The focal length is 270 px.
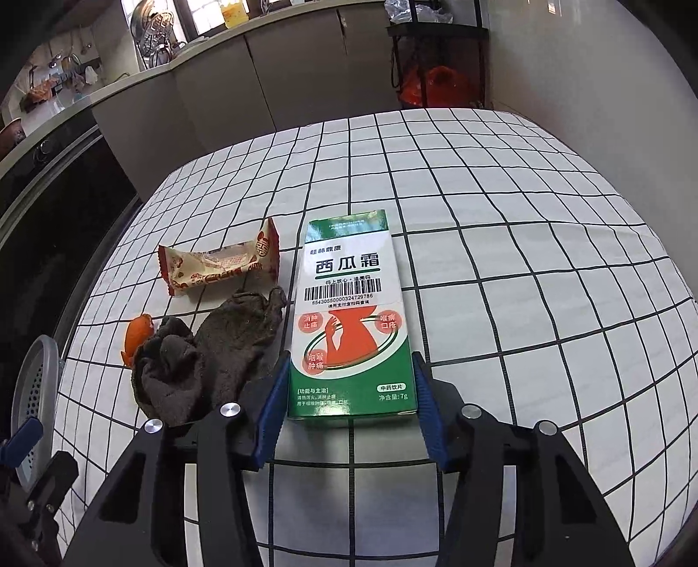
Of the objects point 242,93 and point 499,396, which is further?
point 242,93

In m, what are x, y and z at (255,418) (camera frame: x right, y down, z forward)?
(-0.030, 0.038, 0.075)

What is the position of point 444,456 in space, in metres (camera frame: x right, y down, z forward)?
(0.027, 0.045, 0.064)

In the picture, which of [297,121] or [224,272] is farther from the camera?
[297,121]

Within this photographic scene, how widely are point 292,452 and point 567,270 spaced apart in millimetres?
199

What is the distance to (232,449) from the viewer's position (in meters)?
0.06

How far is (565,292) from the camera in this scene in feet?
0.42

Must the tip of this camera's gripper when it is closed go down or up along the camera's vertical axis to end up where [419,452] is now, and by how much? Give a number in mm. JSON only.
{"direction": "down", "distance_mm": 32}

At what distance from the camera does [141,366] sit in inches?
4.64

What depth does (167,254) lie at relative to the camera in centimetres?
16.7

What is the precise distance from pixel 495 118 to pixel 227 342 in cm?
44.1

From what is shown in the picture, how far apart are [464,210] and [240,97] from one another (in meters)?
1.10

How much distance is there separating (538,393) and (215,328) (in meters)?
0.18

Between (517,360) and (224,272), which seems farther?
(224,272)

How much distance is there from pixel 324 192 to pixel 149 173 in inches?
32.94

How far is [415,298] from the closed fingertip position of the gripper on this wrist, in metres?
0.05

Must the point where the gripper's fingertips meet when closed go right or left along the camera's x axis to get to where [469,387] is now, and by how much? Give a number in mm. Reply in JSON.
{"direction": "right", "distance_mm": 56}

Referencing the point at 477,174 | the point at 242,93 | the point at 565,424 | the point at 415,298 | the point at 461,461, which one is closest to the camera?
the point at 461,461

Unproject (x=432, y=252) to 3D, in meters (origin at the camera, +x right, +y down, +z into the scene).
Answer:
(0.053, -0.029, 0.166)

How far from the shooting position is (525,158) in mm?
224

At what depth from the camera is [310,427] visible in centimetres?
11.7

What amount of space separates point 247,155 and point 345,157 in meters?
0.17

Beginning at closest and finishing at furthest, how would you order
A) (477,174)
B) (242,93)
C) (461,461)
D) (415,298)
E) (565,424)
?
(461,461), (565,424), (415,298), (477,174), (242,93)

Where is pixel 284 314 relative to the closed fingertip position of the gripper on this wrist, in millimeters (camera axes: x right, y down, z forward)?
(-41, -26, 30)

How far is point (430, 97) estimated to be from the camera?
21.66 inches

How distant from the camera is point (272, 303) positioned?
5.55 inches

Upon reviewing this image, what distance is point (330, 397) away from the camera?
0.10 meters
